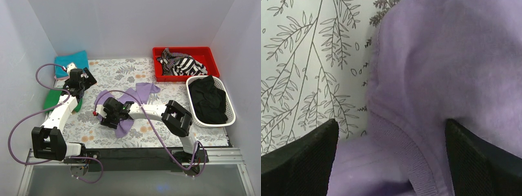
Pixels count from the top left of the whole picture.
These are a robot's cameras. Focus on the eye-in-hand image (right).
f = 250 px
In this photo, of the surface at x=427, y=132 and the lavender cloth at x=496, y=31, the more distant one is the surface at x=427, y=132.
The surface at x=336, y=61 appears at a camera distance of 0.17 metres.
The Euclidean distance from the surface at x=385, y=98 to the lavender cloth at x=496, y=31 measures 0.07 metres.
